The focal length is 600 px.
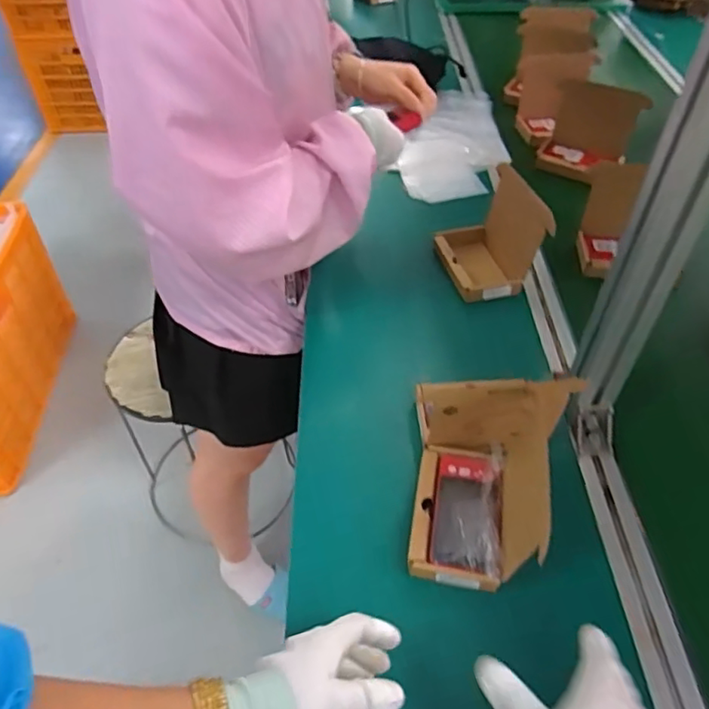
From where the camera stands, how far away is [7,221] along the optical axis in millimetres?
1634

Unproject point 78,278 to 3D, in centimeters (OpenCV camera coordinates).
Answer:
(-100.0, -27.5, 216.6)

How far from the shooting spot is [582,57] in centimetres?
116.4

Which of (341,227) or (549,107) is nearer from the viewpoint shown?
(341,227)

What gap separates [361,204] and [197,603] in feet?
3.591

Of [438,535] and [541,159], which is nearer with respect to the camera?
[438,535]

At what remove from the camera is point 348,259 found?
3.294ft

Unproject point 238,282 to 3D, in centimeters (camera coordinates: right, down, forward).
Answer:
(-15.4, -9.6, 79.5)

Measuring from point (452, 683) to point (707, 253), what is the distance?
0.980 meters

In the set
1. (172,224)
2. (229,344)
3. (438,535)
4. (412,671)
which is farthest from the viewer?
(229,344)

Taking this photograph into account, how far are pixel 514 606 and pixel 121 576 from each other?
120.7 cm

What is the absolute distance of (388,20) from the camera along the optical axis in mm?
1806

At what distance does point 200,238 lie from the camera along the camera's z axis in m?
0.625

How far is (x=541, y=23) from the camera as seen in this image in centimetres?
129.9

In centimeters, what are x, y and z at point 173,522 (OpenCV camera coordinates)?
(-45.8, 42.5, 151.3)

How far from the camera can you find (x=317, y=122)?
68.2 cm

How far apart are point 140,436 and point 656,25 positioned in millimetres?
1971

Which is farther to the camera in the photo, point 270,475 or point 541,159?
point 270,475

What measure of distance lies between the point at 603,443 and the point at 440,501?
20.8cm

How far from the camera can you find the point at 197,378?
1.001 metres

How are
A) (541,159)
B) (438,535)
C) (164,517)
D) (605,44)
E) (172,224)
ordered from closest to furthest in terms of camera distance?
(438,535) → (172,224) → (541,159) → (164,517) → (605,44)

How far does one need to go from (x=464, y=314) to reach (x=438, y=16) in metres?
1.297

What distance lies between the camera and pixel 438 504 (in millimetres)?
593
